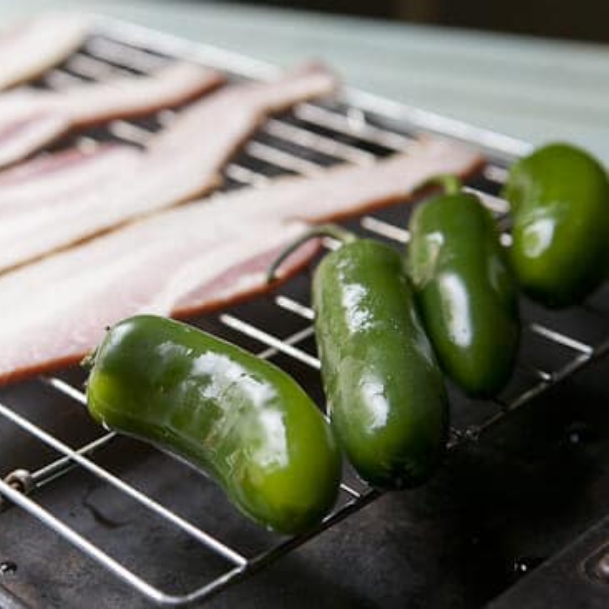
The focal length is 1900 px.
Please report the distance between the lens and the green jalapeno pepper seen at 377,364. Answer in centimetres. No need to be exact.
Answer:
roughly 47 cm
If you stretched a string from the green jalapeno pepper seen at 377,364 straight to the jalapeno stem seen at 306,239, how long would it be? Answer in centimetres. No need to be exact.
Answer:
roughly 8 cm
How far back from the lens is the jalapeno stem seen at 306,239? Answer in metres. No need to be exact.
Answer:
roughly 0.54 m
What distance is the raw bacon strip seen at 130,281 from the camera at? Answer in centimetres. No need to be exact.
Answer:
roughly 57 cm
